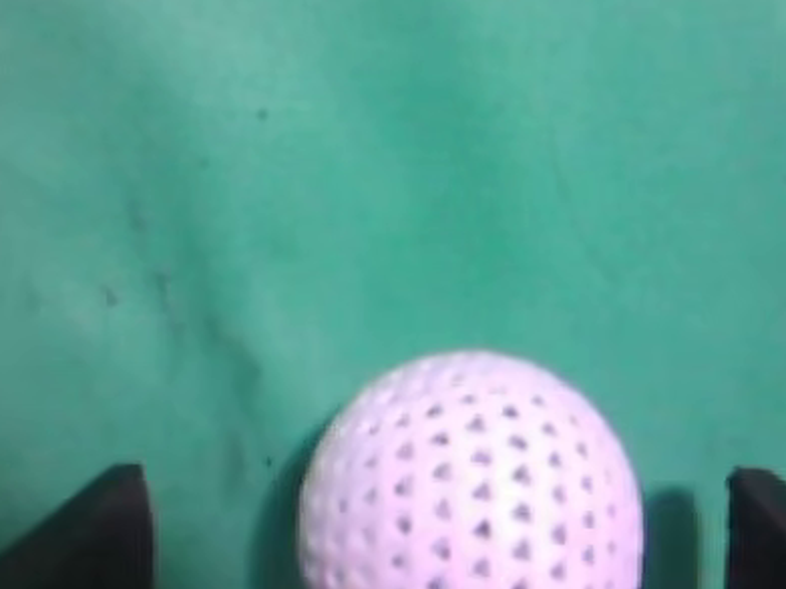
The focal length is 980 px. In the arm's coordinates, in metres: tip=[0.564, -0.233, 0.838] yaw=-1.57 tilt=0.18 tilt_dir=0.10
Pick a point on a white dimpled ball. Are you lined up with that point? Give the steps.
White dimpled ball: pixel (471, 531)
Spot straight below the gripper: (431, 458)
Gap right in the picture ~ 0.004 m
Gap up in the picture ~ 0.001 m
Picture right, in the arm's axes = (cos(yaw), sin(yaw)) = (cos(-1.57), sin(-1.57)) = (0.001, -1.000)
Picture up, in the arm's axes = (-sin(yaw), cos(yaw)) = (1.000, 0.001)
Move = gap right * picture right + gap up * picture up = 0.004 * (0.001, -1.000) + 0.001 * (1.000, 0.001) = (0.001, -0.004) m
Goal = tip + move = (0.564, -0.233) + (0.001, -0.004) = (0.565, -0.237) m
Distance to move = sqrt(0.001**2 + (-0.004)**2) = 0.004 m
Lined up (within 0.02 m)? 0.004 < 0.02, so yes
